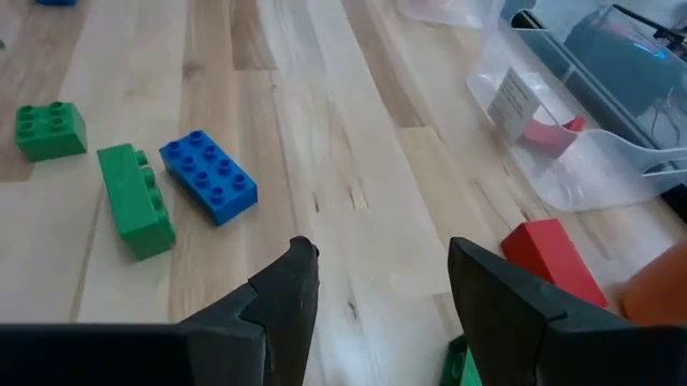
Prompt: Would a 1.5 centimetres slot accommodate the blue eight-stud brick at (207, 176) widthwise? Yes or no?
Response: No.

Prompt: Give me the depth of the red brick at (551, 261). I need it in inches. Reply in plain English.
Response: The z-distance from the camera to the red brick at (551, 261) is 8 inches.

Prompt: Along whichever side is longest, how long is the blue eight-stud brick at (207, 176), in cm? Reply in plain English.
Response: The estimate for the length of the blue eight-stud brick at (207, 176) is 7 centimetres.

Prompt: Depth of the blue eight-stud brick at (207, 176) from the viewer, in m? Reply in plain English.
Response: In this image, the depth of the blue eight-stud brick at (207, 176) is roughly 0.22 metres.

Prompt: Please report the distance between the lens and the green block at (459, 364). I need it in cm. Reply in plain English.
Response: The estimated depth of the green block at (459, 364) from the camera is 18 centimetres.

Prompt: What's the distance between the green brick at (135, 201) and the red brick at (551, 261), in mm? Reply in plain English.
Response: Taking depth into account, the green brick at (135, 201) and the red brick at (551, 261) are 249 millimetres apart.

